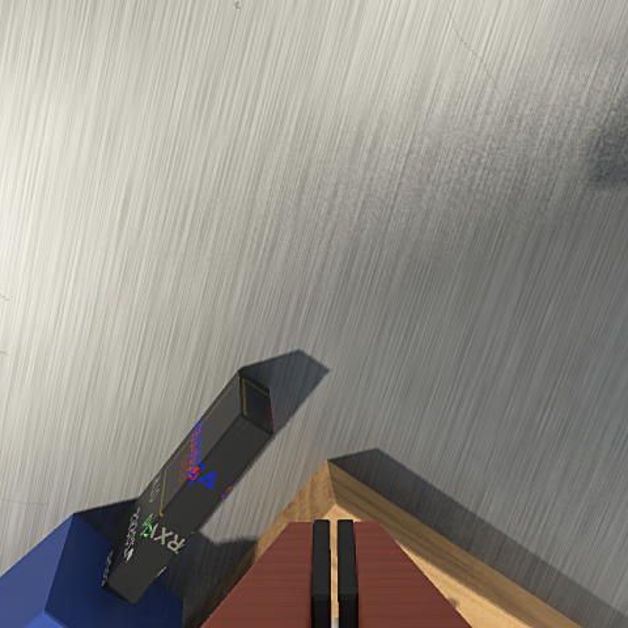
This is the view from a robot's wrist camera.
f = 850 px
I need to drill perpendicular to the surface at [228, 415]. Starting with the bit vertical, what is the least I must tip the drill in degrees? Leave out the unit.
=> 89
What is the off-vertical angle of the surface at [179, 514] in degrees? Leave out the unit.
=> 90
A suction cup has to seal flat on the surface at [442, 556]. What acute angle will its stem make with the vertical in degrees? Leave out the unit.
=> 90
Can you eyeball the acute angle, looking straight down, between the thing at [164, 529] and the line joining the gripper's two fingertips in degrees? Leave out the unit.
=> 51
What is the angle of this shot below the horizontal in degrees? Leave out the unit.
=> 70
